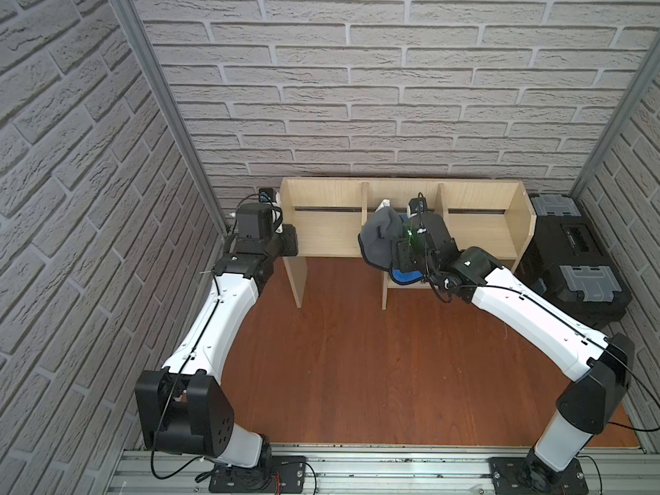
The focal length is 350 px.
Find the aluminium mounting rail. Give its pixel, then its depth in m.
(149, 475), 0.404 m
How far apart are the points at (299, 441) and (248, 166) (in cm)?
79.4
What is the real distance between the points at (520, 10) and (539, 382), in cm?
88.1
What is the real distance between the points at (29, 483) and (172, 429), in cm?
35.9
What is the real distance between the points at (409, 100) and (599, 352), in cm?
74.4
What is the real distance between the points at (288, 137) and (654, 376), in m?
1.125
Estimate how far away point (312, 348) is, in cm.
95.0
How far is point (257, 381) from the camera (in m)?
0.890
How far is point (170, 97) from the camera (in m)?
0.892
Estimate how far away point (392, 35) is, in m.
0.796
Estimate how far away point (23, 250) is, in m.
0.539
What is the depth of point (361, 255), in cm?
79.8
